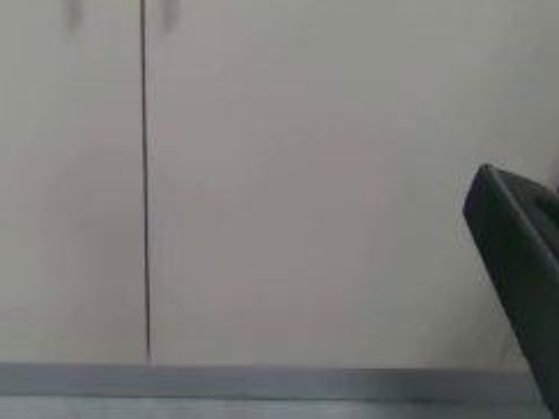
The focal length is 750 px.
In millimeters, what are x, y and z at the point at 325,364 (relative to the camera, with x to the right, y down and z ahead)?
(52, 187, 924)

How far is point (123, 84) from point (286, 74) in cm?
14.9

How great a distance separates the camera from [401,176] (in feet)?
2.564

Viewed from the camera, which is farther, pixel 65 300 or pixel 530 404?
pixel 530 404

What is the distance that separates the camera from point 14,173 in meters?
0.718

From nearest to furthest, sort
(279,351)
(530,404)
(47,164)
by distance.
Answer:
(47,164), (279,351), (530,404)

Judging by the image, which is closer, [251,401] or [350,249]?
[350,249]

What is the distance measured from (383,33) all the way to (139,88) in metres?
0.221

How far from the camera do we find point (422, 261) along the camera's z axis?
0.848 meters

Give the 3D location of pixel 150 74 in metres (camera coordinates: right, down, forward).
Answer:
(-0.118, -0.122, 0.682)

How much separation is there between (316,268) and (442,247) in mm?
133

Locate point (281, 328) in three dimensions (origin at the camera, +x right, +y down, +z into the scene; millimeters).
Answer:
(1, 138, 883)

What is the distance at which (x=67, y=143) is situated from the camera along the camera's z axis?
2.325 feet

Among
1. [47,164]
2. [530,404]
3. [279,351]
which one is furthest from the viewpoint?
[530,404]

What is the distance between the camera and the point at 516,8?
0.697m

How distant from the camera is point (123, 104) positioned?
2.276 ft

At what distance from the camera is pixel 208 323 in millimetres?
865

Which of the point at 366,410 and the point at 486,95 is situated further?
the point at 366,410

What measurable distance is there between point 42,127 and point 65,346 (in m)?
0.291

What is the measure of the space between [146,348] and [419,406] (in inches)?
15.14

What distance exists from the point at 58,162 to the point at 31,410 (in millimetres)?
394

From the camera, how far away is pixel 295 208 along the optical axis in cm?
78.7

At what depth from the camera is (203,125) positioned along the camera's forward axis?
2.358 ft
